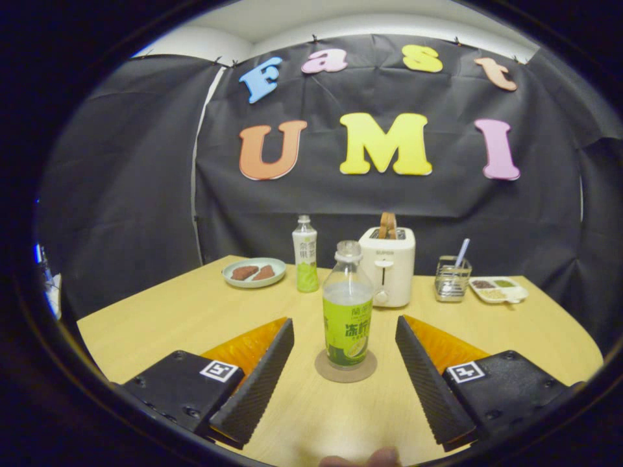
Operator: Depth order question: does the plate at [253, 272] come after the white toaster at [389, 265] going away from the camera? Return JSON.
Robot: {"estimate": true}
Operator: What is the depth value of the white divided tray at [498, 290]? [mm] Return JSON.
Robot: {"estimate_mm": 361}
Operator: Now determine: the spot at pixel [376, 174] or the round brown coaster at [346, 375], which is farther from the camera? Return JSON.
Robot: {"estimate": "spot at pixel [376, 174]"}
